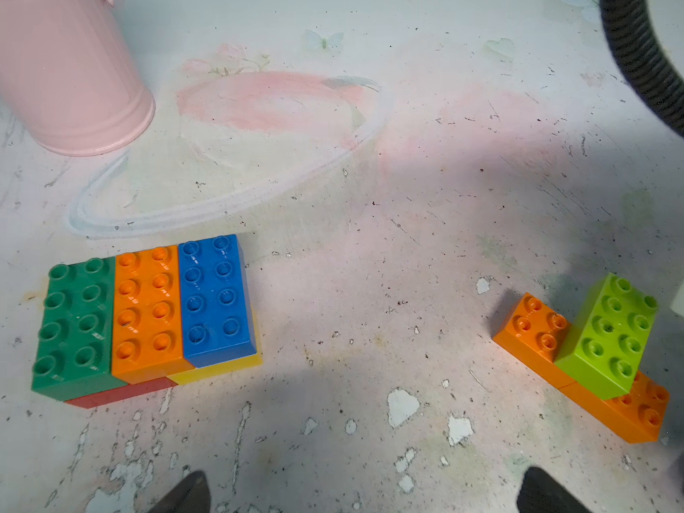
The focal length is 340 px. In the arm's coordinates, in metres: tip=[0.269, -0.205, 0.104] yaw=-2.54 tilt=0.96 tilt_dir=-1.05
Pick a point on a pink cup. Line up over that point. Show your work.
Pink cup: pixel (42, 55)
Where the gripper would land: (342, 473)
Error right in the image ≈ -0.193 m
Error up in the image ≈ 0.210 m
Image right, in the arm's axes = (cos(yaw), sin(yaw)) = (cos(-2.54), sin(-2.54)) = (-0.824, -0.566)
Image up, in the arm's axes = (-sin(yaw), cos(yaw)) = (0.566, -0.824)
Move = error right × image right + error up × image up = -0.193 × (-0.824, -0.566) + 0.210 × (0.566, -0.824) = (0.278, -0.064) m
Target = tip + move = (0.269, -0.205) + (0.278, -0.064) = (0.547, -0.269) m
Distance to move = √(0.278² + (-0.064)²) = 0.285 m
Lined up before the move (within 0.02 m)? 0.285 ≥ 0.02, so no
